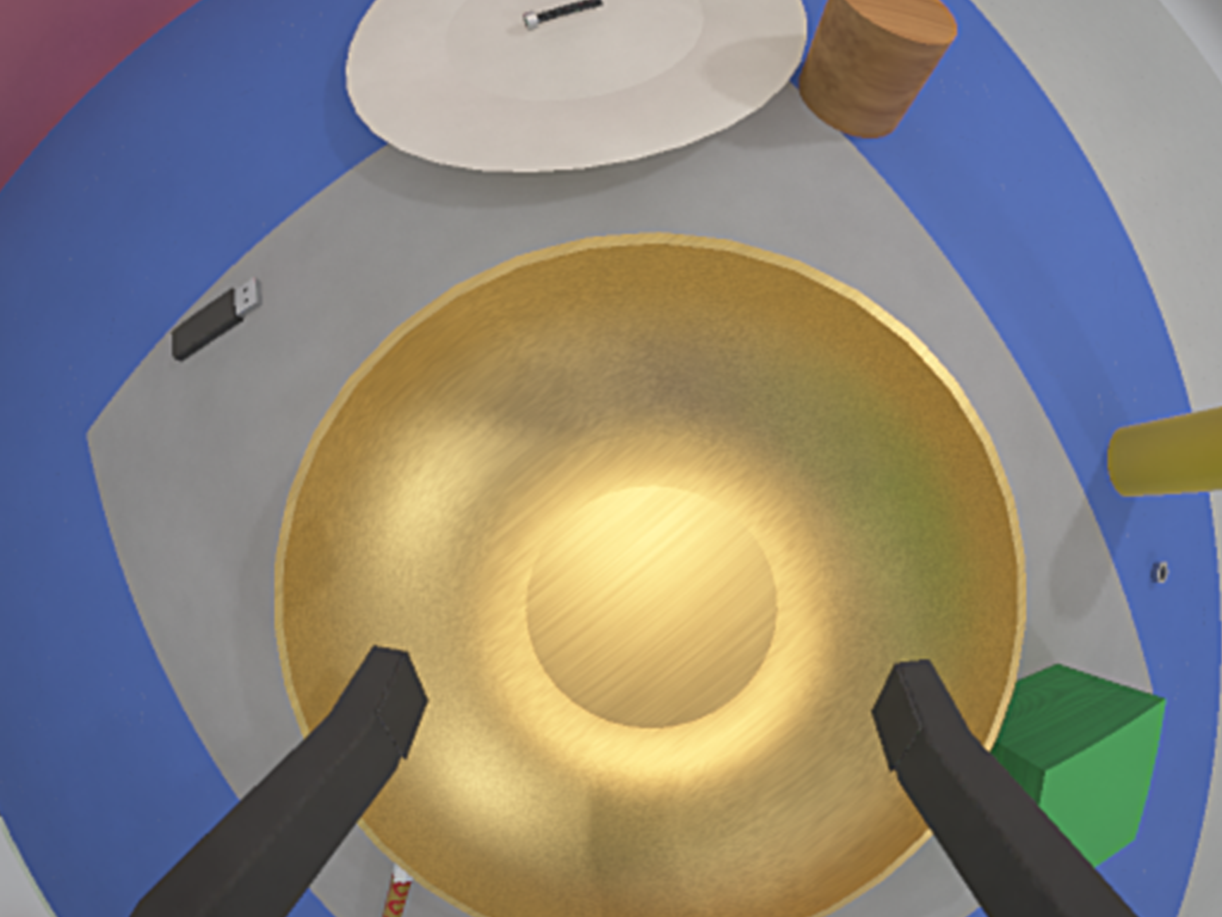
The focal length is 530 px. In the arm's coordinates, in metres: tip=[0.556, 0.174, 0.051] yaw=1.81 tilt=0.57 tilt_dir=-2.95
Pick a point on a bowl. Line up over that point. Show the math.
Bowl: at (650, 588)
Spot straight below the gripper: (646, 632)
Offset right in the picture ≈ 0.001 m
Offset up in the picture ≈ 0.013 m
Picture right, in the arm's axes = (cos(yaw), sin(yaw)) = (cos(1.81), sin(1.81)) = (-0.237, 0.972)
Picture up, in the arm's axes = (-sin(yaw), cos(yaw)) = (-0.972, -0.237)
Move = offset right × picture right + offset up × picture up = 0.001 × (-0.237, 0.972) + 0.013 × (-0.972, -0.237) = (-0.013, -0.002) m
Target = tip + move = (0.556, 0.174) + (-0.013, -0.002) = (0.543, 0.172) m
Length of the move = √((-0.013)² + (-0.002)²) = 0.013 m
Lined up before the move (within 0.02 m)? 0.013 < 0.02, so yes
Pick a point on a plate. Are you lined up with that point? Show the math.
Plate: at (576, 72)
Spot straight below the gripper: (646, 632)
Offset right in the picture ≈ -0.035 m
Offset up in the picture ≈ 0.208 m
Picture right, in the arm's axes = (cos(yaw), sin(yaw)) = (cos(1.81), sin(1.81)) = (-0.237, 0.972)
Picture up, in the arm's axes = (-sin(yaw), cos(yaw)) = (-0.972, -0.237)
Move = offset right × picture right + offset up × picture up = -0.035 × (-0.237, 0.972) + 0.208 × (-0.972, -0.237) = (-0.194, -0.083) m
Target = tip + move = (0.556, 0.174) + (-0.194, -0.083) = (0.362, 0.091) m
Length of the move = √((-0.194)² + (-0.083)²) = 0.211 m
Lined up (within 0.02 m)? 0.211 ≥ 0.02, so no
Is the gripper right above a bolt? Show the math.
Bolt: at (559, 13)
Spot straight below the gripper: (646, 632)
Offset right in the picture ≈ -0.046 m
Offset up in the picture ≈ 0.246 m
Picture right, in the arm's axes = (cos(yaw), sin(yaw)) = (cos(1.81), sin(1.81)) = (-0.237, 0.972)
Picture up, in the arm's axes = (-sin(yaw), cos(yaw)) = (-0.972, -0.237)
Move = offset right × picture right + offset up × picture up = -0.046 × (-0.237, 0.972) + 0.246 × (-0.972, -0.237) = (-0.228, -0.103) m
Target = tip + move = (0.556, 0.174) + (-0.228, -0.103) = (0.328, 0.071) m
Length of the move = √((-0.228)² + (-0.103)²) = 0.250 m
Lined up (within 0.02 m)? 0.250 ≥ 0.02, so no
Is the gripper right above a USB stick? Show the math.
USB stick: at (215, 318)
Spot straight below the gripper: (646, 632)
Offset right in the picture ≈ -0.178 m
Offset up in the picture ≈ 0.101 m
Picture right, in the arm's axes = (cos(yaw), sin(yaw)) = (cos(1.81), sin(1.81)) = (-0.237, 0.972)
Picture up, in the arm's axes = (-sin(yaw), cos(yaw)) = (-0.972, -0.237)
Move = offset right × picture right + offset up × picture up = -0.178 × (-0.237, 0.972) + 0.101 × (-0.972, -0.237) = (-0.056, -0.197) m
Target = tip + move = (0.556, 0.174) + (-0.056, -0.197) = (0.500, -0.023) m
Length of the move = √((-0.056)² + (-0.197)²) = 0.205 m
Lined up (within 0.02 m)? 0.205 ≥ 0.02, so no
